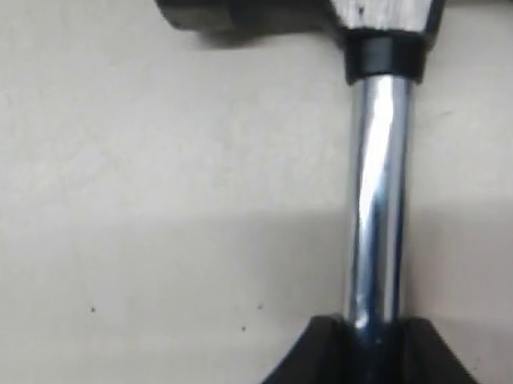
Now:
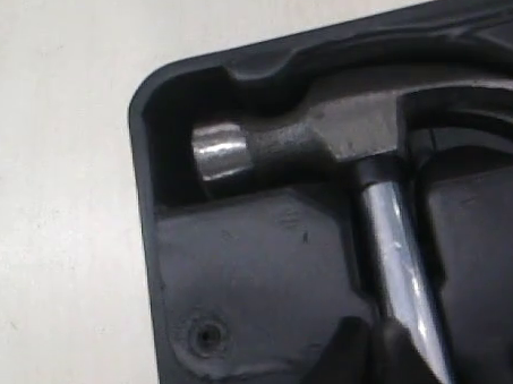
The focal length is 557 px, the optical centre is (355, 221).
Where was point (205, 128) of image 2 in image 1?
out of view
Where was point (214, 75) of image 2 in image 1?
out of view
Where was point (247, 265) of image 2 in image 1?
out of view
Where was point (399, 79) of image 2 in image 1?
out of view
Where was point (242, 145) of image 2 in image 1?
out of view
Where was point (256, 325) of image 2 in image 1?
out of view
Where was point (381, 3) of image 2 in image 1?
out of view
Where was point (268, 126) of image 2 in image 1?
out of view
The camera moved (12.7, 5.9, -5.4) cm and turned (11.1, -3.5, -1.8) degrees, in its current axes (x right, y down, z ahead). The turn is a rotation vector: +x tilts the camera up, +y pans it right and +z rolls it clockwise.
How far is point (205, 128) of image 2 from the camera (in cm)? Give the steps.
In image 1: out of view, so can't triangulate
Depth ≈ 15.1 cm
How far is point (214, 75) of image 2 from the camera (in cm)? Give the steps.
In image 1: out of view, so can't triangulate
Depth ≈ 15.3 cm
